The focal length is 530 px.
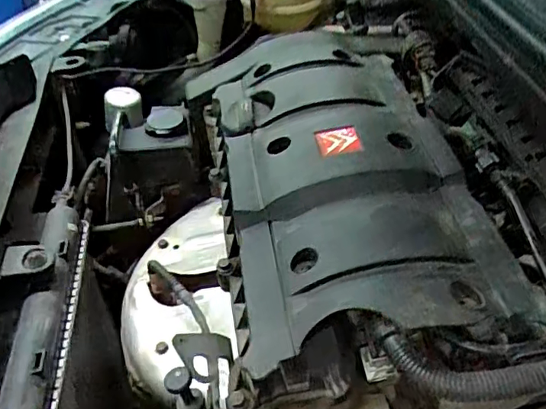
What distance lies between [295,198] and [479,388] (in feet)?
0.652

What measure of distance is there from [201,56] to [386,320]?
67.9cm

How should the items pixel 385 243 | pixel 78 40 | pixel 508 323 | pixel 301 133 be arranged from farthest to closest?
pixel 78 40 → pixel 301 133 → pixel 385 243 → pixel 508 323

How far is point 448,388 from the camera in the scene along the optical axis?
314mm

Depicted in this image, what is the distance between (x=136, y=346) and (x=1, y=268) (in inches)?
5.99

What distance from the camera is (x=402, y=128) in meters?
0.502

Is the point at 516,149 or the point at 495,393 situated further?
the point at 516,149

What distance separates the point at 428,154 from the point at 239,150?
171 millimetres

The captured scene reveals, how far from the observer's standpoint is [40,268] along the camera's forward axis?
48.4cm

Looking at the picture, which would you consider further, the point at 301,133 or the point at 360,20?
the point at 360,20

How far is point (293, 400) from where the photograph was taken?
1.222 ft

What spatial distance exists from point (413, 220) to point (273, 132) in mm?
163

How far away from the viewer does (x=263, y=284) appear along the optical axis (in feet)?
1.317

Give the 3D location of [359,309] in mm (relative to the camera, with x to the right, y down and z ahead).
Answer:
(57, 69, 352)

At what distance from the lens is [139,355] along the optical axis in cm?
53.5

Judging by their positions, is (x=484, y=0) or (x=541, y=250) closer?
(x=484, y=0)

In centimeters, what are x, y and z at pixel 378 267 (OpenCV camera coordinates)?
(7.4, 4.4, 37.5)

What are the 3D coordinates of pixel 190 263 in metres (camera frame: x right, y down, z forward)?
(-0.094, 0.067, 0.603)

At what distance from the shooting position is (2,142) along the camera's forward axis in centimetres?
58.8

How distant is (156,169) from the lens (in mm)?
685

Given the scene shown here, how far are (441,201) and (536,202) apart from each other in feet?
0.290

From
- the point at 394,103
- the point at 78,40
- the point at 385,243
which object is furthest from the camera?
the point at 78,40

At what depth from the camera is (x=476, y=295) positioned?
0.356 metres
